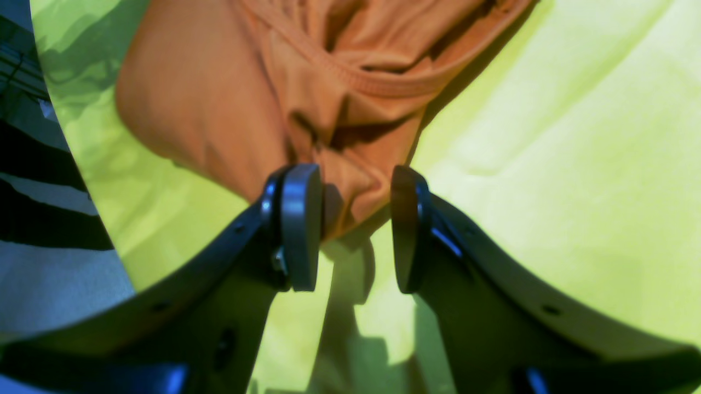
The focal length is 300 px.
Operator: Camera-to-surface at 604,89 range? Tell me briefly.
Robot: It's about 16.4 cm away.
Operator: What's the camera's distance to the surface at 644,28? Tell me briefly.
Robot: 16.2 cm or so.
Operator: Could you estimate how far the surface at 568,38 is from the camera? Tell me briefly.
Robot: 17.2 cm or so.
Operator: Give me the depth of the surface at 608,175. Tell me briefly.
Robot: Approximately 15.5 cm.
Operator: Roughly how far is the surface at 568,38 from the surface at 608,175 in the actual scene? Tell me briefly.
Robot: Estimated: 8.3 cm.
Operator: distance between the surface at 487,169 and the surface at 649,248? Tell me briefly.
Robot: About 8.4 cm.
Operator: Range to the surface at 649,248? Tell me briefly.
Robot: 14.4 cm from the camera.
